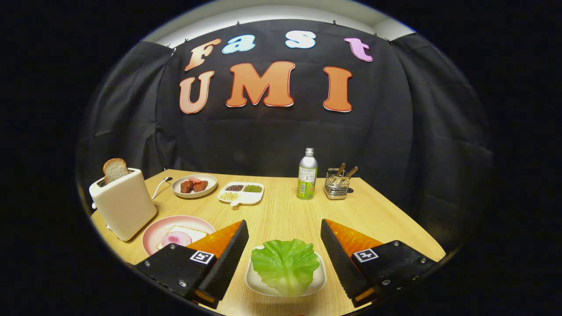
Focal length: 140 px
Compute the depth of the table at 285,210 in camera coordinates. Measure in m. 0.441
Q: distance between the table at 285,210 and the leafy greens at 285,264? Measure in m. 0.289
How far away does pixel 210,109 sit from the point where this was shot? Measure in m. 0.735
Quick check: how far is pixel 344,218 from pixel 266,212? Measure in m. 0.243
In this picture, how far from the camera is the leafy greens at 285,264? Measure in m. 0.153
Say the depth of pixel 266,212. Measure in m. 0.429
